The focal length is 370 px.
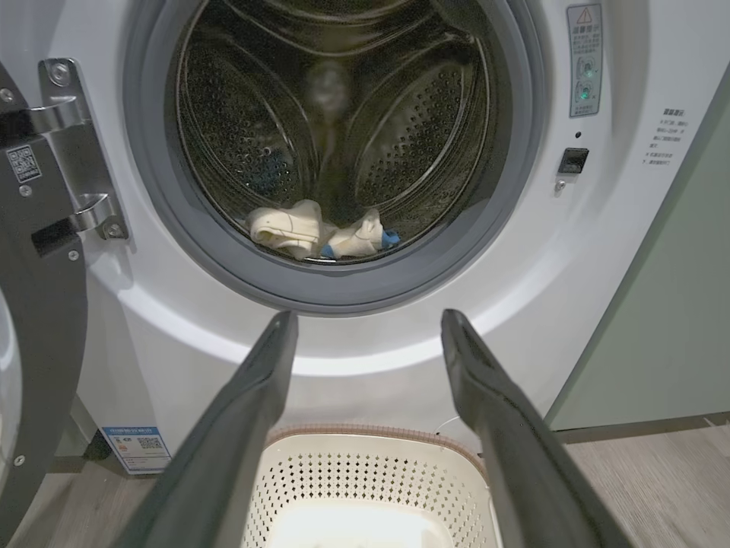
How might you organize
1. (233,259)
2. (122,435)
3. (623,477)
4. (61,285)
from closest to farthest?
(61,285) → (233,259) → (122,435) → (623,477)

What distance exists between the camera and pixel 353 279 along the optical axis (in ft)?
1.37

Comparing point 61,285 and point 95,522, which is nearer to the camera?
point 61,285

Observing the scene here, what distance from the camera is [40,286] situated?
0.25 meters

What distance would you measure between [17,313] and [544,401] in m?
0.57

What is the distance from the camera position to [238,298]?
381mm

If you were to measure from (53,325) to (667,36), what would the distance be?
0.49 m

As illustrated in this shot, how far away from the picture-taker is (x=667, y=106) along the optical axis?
10.91 inches

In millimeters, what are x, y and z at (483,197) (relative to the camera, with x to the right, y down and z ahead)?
(112, -72, 351)

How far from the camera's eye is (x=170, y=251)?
1.118ft

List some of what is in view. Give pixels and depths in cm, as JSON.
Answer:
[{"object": "QR sticker", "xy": [23, 163], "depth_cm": 22.4}, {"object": "door", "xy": [36, 319], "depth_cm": 25.3}, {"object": "blue sticker", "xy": [136, 449], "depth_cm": 50.1}]

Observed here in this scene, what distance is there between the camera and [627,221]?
1.119 ft

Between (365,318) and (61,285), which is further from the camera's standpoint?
(365,318)

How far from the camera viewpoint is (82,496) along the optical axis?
1.789 ft

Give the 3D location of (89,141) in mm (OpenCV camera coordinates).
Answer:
(-208, -99, 272)

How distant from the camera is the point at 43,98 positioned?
248 mm

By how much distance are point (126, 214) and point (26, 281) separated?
0.309 ft

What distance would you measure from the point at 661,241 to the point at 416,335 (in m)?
0.27
